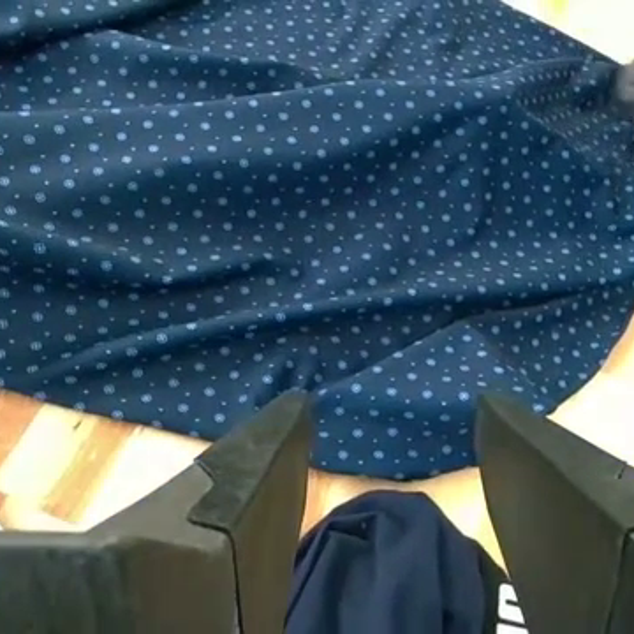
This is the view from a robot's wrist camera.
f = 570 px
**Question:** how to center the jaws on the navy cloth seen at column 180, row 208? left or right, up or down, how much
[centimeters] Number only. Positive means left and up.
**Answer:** (10.1, 0.8)

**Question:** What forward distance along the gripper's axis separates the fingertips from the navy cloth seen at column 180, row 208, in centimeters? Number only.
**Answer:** 21.0

